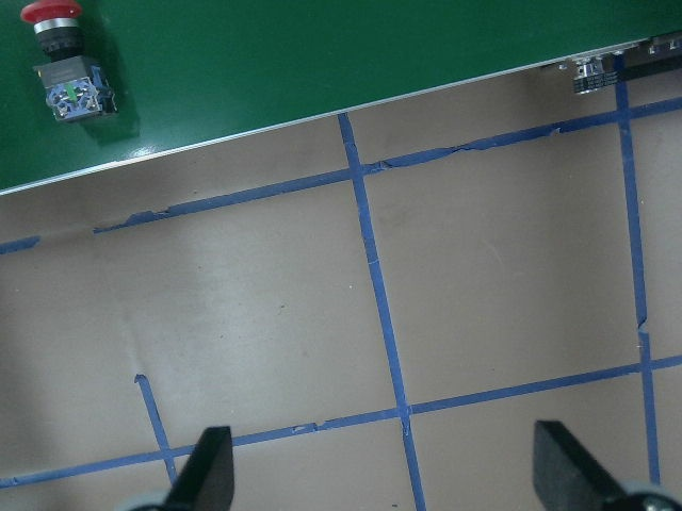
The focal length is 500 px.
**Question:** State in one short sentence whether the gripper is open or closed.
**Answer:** The gripper is open.

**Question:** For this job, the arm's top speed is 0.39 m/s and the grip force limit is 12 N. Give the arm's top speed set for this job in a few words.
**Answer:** 0.39 m/s

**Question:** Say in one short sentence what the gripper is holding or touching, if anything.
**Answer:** The gripper isn't holding anything.

**Question:** How far off is pixel <59, 492> from pixel <120, 429>? A rough figure will do.
**Answer:** 10 centimetres

**Question:** what depth is the red button at <64, 76> at
A rough figure will do.
**Answer:** 35 centimetres

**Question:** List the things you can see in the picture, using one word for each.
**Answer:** Button, board, tape, gripper, table

